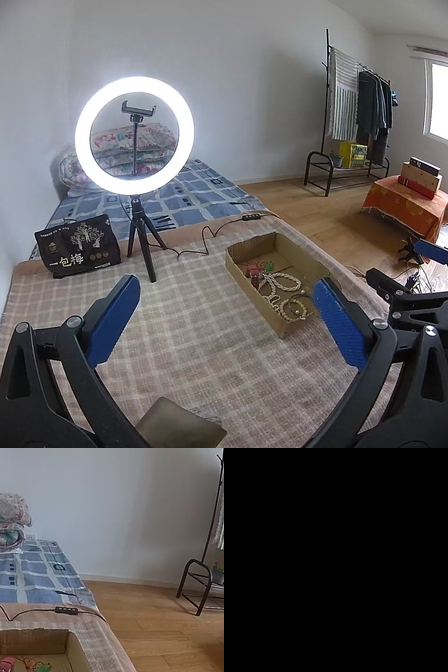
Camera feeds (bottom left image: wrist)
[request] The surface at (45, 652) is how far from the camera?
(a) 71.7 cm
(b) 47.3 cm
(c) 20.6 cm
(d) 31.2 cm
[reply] (b)
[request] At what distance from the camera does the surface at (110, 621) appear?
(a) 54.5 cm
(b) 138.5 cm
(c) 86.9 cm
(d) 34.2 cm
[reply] (b)
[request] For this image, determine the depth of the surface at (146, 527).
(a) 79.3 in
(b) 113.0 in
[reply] (a)
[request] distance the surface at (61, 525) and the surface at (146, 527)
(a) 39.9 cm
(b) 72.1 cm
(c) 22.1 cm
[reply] (b)
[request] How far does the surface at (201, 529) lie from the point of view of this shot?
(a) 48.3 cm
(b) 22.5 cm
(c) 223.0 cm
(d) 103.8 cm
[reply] (c)
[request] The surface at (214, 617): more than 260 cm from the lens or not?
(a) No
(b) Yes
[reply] (a)
